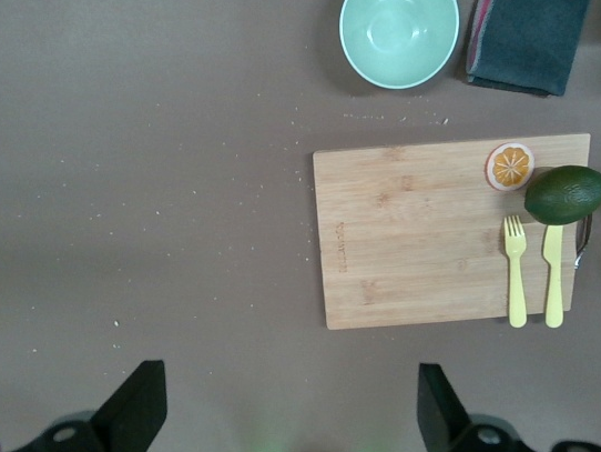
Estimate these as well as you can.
Out of the surface at (197,18) and the surface at (197,358), closest to the camera is the surface at (197,18).
Out of the surface at (166,280) and the surface at (398,158), closest to the camera is the surface at (398,158).
A straight line from the surface at (197,358) to the surface at (166,280) would be 12.4 centimetres long.
Measured point to point, the surface at (591,437) and the surface at (274,404) are 48.7 centimetres apart.
